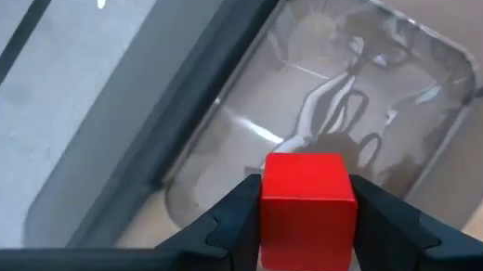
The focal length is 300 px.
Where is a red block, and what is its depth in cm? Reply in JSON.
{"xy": [308, 204], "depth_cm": 8.5}
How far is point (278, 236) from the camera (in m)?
0.089
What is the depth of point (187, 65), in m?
0.164
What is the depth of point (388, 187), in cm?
16.8
